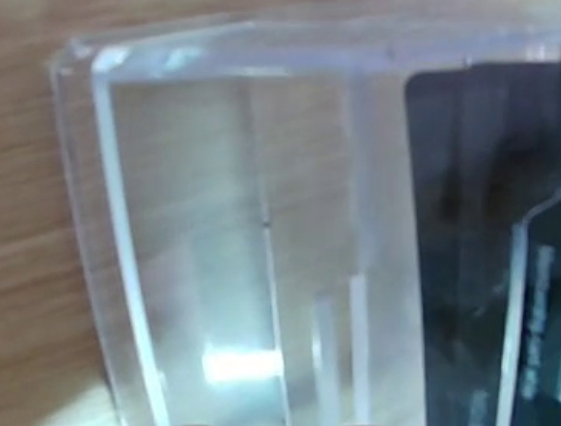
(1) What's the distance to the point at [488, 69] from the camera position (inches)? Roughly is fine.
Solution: 4 in
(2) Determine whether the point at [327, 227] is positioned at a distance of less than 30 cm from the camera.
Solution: Yes
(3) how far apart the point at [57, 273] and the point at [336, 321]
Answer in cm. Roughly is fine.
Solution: 6 cm
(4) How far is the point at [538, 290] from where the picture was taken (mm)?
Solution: 98 mm
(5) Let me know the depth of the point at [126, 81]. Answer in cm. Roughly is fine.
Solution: 10 cm
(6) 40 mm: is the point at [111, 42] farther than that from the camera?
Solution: Yes
